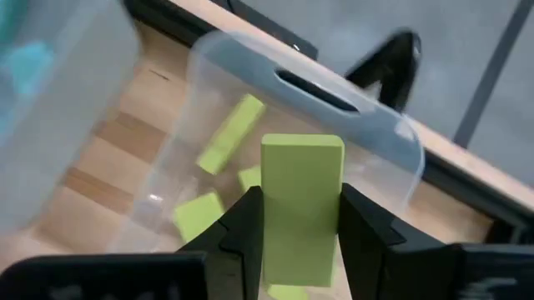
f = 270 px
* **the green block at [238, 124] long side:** 6.1 centimeters
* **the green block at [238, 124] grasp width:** 1.7 centimeters
